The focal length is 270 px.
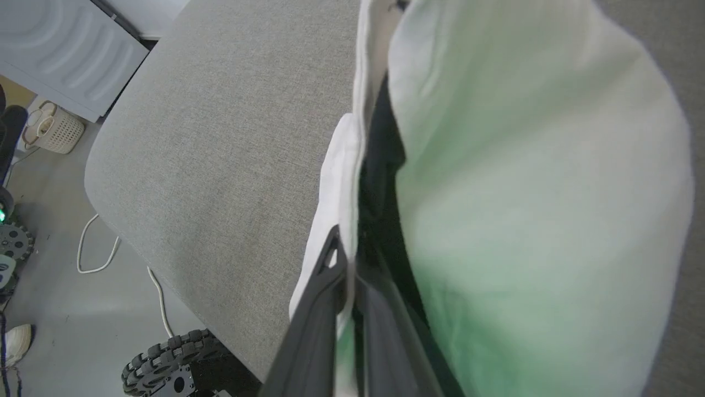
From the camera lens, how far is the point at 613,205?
0.115 meters

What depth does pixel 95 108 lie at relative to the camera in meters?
1.166

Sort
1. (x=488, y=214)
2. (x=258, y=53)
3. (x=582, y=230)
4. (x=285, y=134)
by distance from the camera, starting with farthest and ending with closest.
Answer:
(x=258, y=53) → (x=285, y=134) → (x=488, y=214) → (x=582, y=230)

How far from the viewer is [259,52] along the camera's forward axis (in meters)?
0.301

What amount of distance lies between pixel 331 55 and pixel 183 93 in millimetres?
207

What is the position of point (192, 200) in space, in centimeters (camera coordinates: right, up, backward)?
(-16.2, -0.5, -27.6)

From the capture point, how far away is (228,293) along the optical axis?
0.774 ft

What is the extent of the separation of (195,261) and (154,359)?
1.111 ft

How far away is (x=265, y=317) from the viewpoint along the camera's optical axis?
21.3 cm

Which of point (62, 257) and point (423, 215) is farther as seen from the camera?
point (62, 257)

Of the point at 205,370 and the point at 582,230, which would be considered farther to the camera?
the point at 205,370

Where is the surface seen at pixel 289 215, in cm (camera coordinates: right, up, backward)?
(-4.8, -1.5, -21.5)

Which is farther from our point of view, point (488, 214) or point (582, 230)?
point (488, 214)

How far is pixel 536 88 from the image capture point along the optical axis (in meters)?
0.149

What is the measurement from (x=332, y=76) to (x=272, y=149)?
0.085 metres

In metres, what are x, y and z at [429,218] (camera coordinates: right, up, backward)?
(0.043, -0.012, -0.147)

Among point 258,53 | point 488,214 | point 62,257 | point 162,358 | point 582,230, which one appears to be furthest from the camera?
point 62,257

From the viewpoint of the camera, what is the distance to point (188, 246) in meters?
0.271

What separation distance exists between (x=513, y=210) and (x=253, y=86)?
0.859 ft

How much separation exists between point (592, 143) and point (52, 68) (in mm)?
1640

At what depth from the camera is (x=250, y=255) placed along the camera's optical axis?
0.228 m

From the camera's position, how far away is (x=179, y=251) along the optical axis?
279 millimetres

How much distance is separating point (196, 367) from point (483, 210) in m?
0.532
